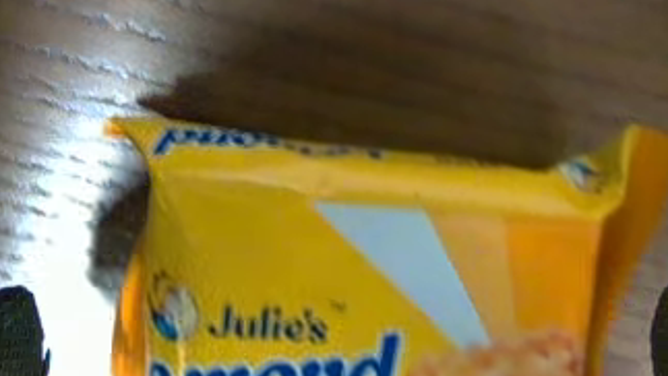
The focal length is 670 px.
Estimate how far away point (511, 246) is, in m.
0.085
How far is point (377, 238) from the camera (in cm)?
8.4
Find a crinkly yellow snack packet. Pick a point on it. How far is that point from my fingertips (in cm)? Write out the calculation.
Where the fingertips would meet: at (335, 340), depth ≈ 9.5 cm
Crinkly yellow snack packet: at (373, 290), depth ≈ 8.4 cm
Forward = object depth − fingertip depth = 8.4 − 9.5 = -1.1 cm
Right of the fingertips ≈ 0.5 cm
Down from the fingertips ≈ -1.0 cm
Total distance = √(forward² + right² + down²) = √((-1.1)² + 0.5² + (-1.0)²) = 1.6 cm
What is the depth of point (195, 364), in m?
0.083
